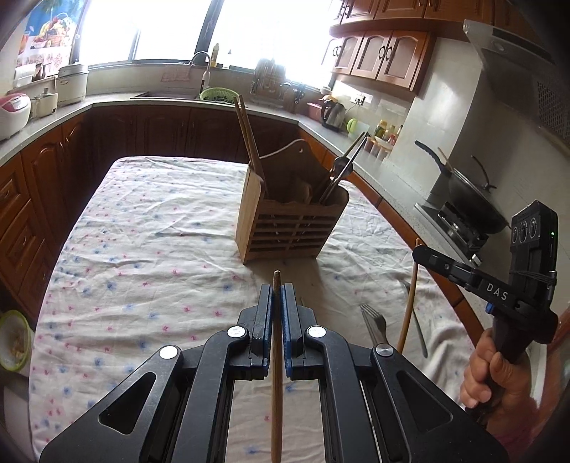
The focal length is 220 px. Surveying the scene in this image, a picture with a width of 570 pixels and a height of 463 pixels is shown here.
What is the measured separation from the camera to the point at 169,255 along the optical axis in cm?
30.5

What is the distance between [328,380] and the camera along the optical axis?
5.7 cm

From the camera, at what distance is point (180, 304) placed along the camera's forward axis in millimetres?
252

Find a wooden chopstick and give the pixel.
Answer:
(276, 374)

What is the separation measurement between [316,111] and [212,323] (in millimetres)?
1786

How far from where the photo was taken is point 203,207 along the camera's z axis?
0.418 metres

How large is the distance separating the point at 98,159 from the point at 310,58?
2.029m

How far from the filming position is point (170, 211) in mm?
381

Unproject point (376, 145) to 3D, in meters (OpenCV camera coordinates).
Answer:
(0.613, -0.531, 1.149)

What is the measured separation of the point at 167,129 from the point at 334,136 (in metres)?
1.051

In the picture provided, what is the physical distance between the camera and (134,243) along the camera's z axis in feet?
0.975

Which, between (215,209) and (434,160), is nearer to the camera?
(215,209)

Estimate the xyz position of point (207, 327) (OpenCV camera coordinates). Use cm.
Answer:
(-8.1, 11.2, 24.0)

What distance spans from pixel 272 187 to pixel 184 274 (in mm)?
182

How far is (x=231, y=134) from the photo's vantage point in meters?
1.310

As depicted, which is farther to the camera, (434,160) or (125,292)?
(434,160)

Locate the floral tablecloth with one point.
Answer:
(143,249)

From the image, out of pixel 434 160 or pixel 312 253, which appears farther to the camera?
pixel 434 160

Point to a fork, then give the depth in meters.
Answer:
(379,323), 0.301 meters

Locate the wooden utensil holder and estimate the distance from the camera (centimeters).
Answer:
(289, 232), 32.8 centimeters

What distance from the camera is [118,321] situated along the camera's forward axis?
200 millimetres
